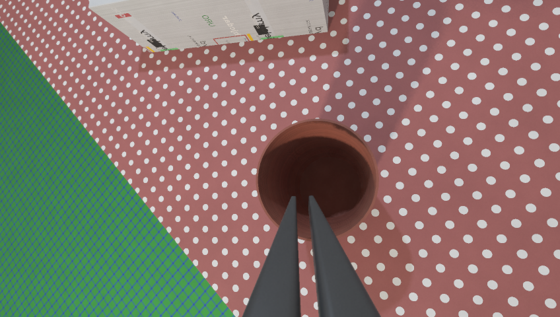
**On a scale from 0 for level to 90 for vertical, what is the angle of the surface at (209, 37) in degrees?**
90°

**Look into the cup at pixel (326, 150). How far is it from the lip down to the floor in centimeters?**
11.0 centimeters

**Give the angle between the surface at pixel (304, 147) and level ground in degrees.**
86°

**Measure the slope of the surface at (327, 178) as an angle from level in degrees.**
0°

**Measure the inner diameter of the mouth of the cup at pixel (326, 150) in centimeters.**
8.1 centimeters

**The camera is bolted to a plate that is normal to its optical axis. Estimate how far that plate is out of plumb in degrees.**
71°

